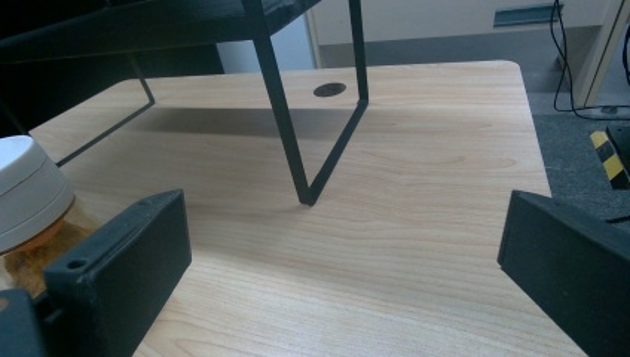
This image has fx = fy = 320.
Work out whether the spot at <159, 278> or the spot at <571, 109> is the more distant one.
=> the spot at <571, 109>
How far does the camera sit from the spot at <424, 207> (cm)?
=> 29.7 centimeters
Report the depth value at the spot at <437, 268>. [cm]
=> 24.7 centimeters
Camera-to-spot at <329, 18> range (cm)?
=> 165.3 centimeters
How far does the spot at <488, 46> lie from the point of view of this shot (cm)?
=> 174.9 centimeters
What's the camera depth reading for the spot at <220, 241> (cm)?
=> 31.4 centimeters
